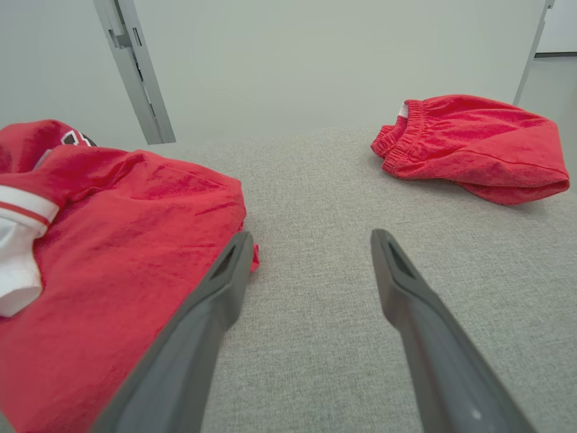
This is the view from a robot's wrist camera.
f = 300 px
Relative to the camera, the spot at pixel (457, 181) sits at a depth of 29 cm.
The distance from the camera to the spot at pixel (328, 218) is 27 cm.
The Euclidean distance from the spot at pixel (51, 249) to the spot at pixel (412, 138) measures 31 cm.
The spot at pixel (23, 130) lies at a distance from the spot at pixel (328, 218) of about 24 cm.
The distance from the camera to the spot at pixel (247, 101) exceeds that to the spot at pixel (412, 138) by 45 cm.
